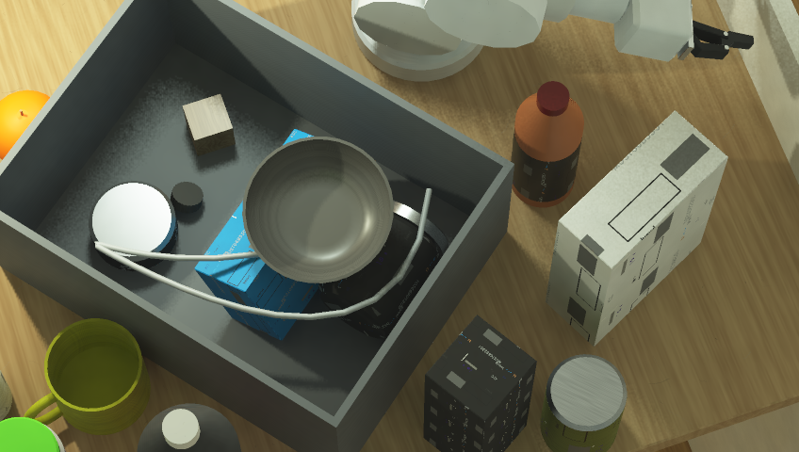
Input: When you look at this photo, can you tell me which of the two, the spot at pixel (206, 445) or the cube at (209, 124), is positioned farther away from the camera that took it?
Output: the cube at (209, 124)
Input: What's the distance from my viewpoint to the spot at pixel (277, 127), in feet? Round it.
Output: approximately 8 feet
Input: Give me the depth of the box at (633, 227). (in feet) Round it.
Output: approximately 7 feet
